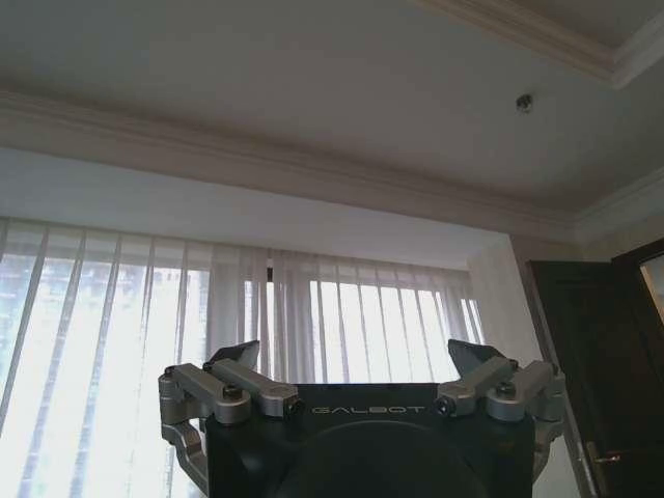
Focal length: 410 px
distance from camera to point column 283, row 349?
2.63 m
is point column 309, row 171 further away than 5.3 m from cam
no
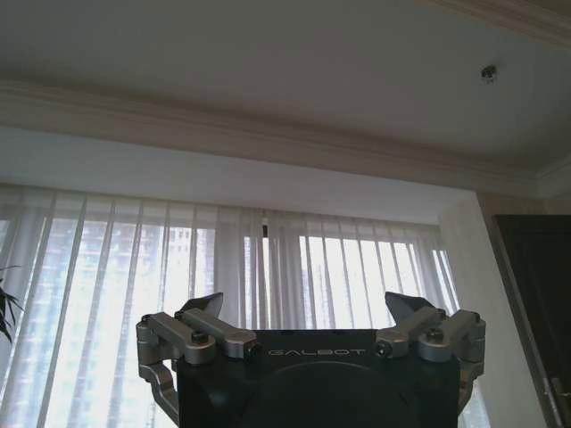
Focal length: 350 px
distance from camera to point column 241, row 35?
1.53 m
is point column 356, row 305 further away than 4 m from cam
no
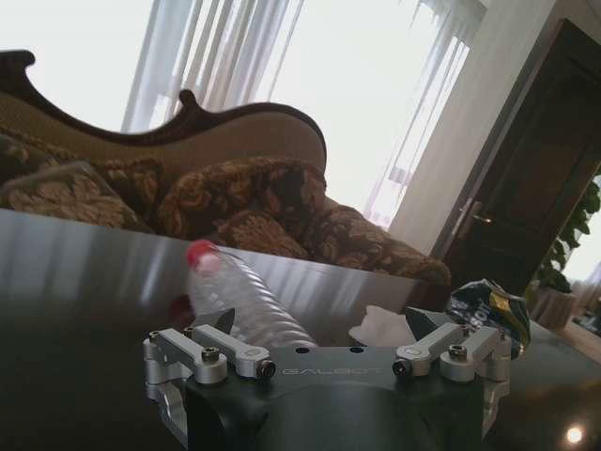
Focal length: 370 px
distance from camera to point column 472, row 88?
2.24 m
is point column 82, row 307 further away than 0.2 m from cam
yes
